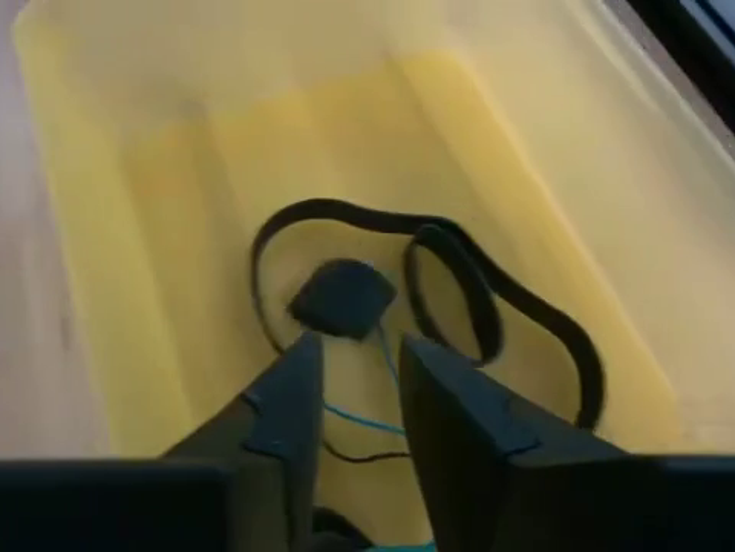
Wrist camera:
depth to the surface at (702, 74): 25.2 centimetres.
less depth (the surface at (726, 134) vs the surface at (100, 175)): The surface at (100, 175).
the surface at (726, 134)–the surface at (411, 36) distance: 15.4 centimetres.
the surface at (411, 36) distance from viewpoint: 24.4 centimetres.
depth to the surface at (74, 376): 17.2 centimetres.
